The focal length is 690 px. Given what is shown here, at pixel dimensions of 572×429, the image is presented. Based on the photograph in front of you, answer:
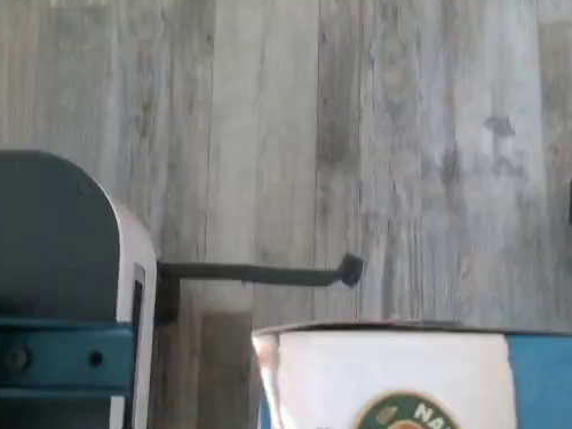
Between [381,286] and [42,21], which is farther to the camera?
[42,21]

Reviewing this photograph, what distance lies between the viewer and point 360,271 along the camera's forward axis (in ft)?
2.459

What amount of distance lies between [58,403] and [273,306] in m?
0.351

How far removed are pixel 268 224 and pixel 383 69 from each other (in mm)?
224

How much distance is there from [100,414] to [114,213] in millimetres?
128

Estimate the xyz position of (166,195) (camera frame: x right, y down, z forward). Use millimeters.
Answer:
(-137, -22, 786)

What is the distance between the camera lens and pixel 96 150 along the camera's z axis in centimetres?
80.2

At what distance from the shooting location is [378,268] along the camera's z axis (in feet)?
2.458

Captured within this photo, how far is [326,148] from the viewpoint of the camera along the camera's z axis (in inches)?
30.98

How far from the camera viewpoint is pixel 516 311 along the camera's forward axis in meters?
0.729

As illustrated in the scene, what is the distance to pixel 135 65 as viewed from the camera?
0.823m

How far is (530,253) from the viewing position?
0.743 metres

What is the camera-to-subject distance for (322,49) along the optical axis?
32.09 inches

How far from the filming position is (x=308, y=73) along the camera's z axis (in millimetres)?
809

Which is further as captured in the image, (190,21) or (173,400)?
(190,21)

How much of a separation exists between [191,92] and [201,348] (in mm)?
298

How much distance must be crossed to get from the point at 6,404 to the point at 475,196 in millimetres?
528

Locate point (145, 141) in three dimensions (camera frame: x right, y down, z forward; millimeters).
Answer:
(-163, -85, 802)

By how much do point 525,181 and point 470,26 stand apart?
0.190 metres

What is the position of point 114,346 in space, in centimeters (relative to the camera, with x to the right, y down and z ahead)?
(-10.2, 7.8, 40.5)

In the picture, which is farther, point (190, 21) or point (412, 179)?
point (190, 21)
